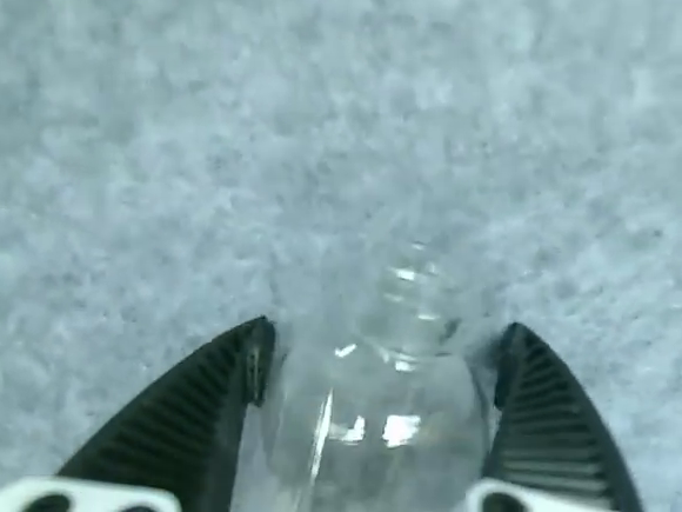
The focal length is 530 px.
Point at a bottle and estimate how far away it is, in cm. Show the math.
Pixel: (341, 406)
Opposite edges: (272, 377), (474, 377)
Apparent size = 474 - 272 = 202 px
Real size: about 4.3 cm
Distance from the camera = focal length * real size / apparent size = 530 * 4.3 / 202 = 11.3 cm
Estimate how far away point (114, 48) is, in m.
0.093
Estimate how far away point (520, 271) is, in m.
0.109
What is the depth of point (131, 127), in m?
0.099
